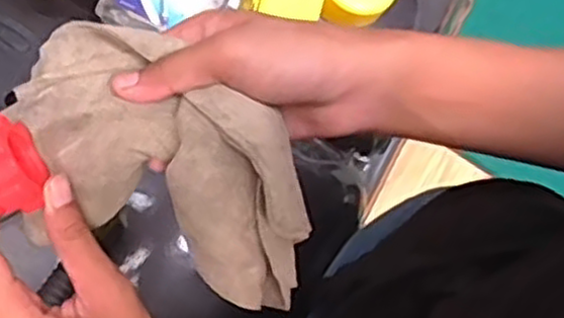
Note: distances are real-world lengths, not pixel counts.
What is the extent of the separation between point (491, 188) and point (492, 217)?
4.4 centimetres

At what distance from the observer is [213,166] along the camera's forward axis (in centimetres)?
30.3

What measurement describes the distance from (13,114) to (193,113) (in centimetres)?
8.4

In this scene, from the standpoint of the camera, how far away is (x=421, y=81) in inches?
13.07

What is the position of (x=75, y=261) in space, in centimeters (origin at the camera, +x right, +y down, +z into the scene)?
(-8.5, 4.3, 29.3)

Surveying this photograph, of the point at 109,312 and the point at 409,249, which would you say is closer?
the point at 109,312

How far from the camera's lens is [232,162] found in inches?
12.07

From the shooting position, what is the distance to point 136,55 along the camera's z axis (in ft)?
1.050

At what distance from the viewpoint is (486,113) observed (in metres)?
0.350

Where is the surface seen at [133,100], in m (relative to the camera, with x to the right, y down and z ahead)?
(-0.065, -0.025, 0.313)

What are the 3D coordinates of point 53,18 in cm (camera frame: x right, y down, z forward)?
(-19.4, -12.0, 60.0)

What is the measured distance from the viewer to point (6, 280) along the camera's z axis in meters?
0.276

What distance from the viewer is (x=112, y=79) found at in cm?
31.3

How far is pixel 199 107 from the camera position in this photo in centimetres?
30.7

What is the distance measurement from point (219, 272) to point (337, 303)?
124mm

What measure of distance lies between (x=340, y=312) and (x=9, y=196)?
0.207m

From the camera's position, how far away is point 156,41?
1.046 feet

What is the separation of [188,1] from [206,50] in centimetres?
31.3

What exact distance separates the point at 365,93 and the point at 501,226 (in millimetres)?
130
